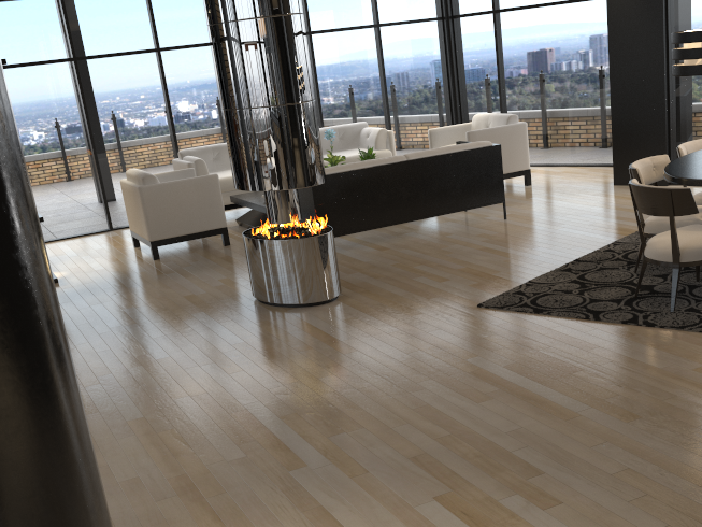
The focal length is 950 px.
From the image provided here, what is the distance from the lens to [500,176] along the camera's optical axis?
31.2 ft

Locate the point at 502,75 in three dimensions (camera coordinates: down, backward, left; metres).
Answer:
(-2.52, -13.06, -2.05)

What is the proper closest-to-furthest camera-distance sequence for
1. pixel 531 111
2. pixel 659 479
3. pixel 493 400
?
pixel 659 479, pixel 493 400, pixel 531 111

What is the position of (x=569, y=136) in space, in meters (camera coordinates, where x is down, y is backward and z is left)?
(-1.66, -12.54, -2.86)

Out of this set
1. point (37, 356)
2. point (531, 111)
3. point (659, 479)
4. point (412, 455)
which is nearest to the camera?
point (37, 356)

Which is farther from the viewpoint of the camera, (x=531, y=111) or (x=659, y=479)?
(x=531, y=111)

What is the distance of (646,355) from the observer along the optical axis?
5252 mm

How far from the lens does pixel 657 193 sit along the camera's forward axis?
5.82 m

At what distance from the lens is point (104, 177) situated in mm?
11941

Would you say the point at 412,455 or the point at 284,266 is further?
the point at 284,266

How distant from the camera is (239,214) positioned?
12.0 metres

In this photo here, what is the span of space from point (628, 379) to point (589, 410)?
0.46 metres

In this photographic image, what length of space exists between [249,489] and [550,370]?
6.25 ft

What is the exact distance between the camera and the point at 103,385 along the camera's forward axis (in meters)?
6.00

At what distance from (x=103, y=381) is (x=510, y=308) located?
2723 millimetres

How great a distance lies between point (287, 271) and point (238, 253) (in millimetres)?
2528

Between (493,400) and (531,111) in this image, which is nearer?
(493,400)

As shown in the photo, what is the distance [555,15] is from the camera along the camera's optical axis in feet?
40.3

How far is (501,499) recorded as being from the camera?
12.5 feet

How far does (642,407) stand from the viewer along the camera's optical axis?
4.55 m

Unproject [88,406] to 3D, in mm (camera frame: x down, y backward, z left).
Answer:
(845, -5653, 1550)

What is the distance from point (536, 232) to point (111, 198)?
567cm

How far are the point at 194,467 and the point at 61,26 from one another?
27.2 feet
